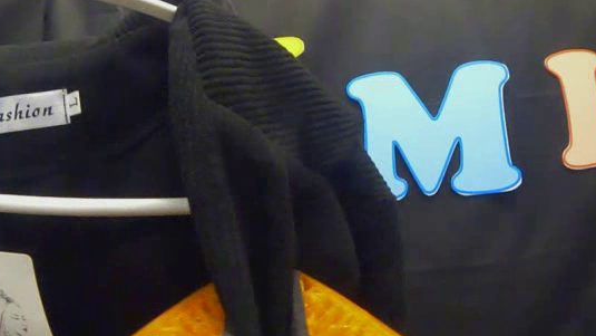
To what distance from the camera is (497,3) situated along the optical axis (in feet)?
2.080

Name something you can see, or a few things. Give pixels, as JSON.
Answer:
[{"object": "white hanger", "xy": [0, 202]}]

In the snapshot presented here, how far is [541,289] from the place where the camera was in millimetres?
598

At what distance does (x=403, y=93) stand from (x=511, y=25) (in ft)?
1.062

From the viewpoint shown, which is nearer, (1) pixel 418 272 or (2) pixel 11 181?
(2) pixel 11 181

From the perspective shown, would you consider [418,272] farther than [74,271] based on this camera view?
Yes

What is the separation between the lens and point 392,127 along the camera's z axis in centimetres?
67.9

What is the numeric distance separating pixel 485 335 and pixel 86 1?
144.3 cm

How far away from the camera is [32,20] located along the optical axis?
30.56 inches

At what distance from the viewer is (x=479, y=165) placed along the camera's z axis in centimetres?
63.6

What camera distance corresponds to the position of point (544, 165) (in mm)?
603

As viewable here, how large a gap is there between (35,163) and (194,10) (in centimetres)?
9.3

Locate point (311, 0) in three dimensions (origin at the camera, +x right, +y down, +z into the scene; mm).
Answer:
(37, -432, 733)

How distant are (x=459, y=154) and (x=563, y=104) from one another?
0.278m

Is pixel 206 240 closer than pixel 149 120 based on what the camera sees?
Yes

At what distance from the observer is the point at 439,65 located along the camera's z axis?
0.664 m

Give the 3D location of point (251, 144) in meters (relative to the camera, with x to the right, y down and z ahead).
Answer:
(-0.015, -0.008, 0.113)

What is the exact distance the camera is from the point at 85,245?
4.88 inches
